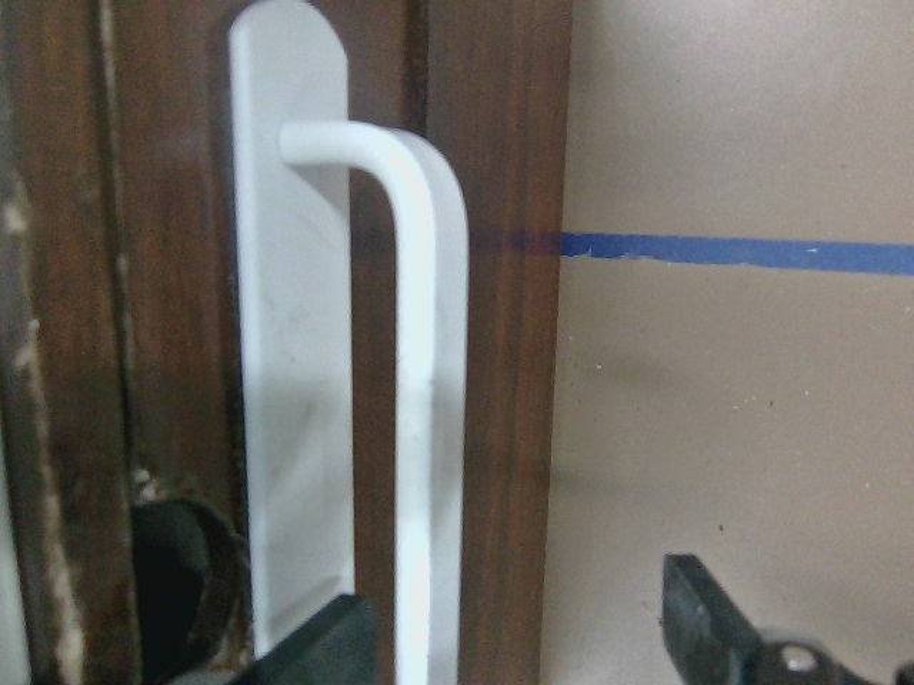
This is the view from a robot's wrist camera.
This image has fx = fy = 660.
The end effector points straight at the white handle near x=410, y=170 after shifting 2.0 cm left and 9.1 cm up.
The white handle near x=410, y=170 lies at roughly 10.5 cm from the camera.
